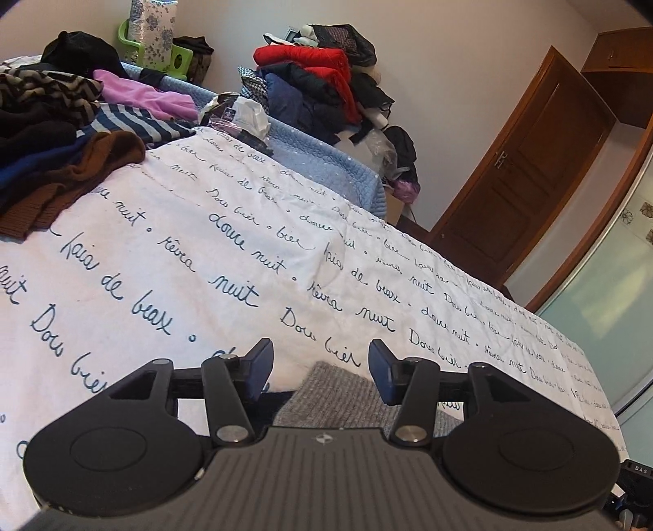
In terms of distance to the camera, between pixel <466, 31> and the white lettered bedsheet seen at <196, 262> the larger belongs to pixel <466, 31>.
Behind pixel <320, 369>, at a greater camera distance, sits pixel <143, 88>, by 359 mm.
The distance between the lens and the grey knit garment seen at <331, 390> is 208 mm.
